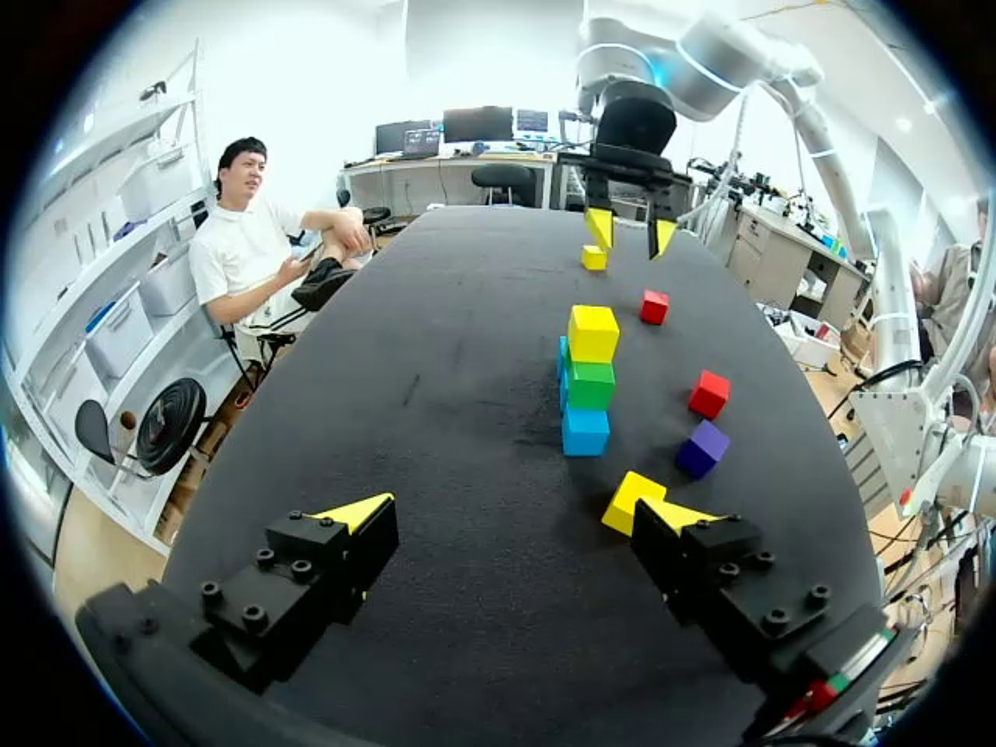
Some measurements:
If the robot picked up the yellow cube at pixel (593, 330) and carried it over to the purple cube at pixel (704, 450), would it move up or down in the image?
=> down
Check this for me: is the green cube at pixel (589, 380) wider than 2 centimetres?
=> yep
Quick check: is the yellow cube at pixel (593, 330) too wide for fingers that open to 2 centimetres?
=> yep
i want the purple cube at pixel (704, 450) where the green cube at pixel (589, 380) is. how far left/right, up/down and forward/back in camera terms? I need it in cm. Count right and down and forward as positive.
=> -9.3, -5.3, 0.7
